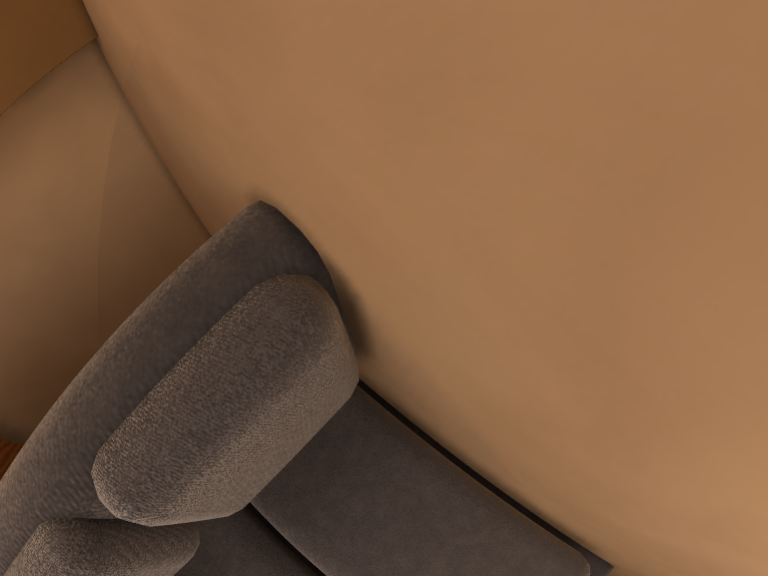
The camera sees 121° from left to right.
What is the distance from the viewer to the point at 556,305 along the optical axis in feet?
0.84

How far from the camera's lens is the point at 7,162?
639mm

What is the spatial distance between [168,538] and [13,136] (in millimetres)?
1191

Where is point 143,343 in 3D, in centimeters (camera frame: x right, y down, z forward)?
(-35.7, 8.2, 45.6)

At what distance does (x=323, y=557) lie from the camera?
2.866 ft

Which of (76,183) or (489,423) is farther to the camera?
(76,183)

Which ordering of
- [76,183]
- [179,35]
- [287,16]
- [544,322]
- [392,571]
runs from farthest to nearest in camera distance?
[76,183] → [392,571] → [179,35] → [544,322] → [287,16]

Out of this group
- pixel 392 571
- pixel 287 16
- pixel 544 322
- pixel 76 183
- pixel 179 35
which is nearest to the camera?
pixel 287 16

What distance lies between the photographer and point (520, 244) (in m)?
0.24

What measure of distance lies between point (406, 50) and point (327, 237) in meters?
0.34

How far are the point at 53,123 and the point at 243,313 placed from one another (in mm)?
1018

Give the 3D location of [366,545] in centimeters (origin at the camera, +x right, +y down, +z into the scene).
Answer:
(-5.1, 75.7, 88.6)

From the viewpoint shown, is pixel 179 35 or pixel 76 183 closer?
pixel 179 35

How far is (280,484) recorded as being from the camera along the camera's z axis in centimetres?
98.3

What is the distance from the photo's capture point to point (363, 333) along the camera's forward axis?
76.5 centimetres

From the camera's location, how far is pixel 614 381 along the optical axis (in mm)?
262

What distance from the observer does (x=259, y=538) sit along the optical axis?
3.025 ft

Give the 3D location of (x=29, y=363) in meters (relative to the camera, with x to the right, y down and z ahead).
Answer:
(-1.513, 0.322, 1.006)

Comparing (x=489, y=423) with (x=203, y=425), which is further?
(x=489, y=423)

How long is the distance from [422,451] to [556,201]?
1012 millimetres

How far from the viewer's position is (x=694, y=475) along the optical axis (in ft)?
0.81

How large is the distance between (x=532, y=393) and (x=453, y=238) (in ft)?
0.75

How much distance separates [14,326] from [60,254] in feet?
1.23
